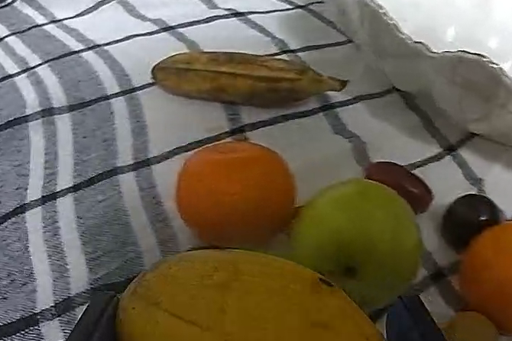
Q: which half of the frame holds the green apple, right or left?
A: right
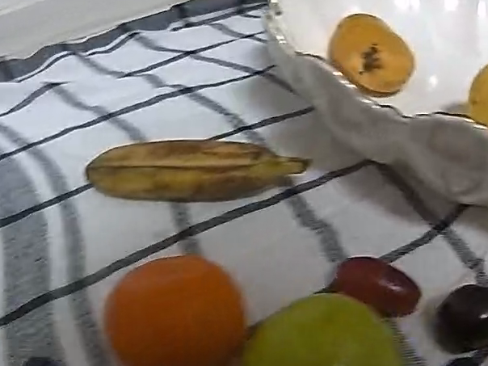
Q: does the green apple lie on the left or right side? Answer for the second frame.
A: right
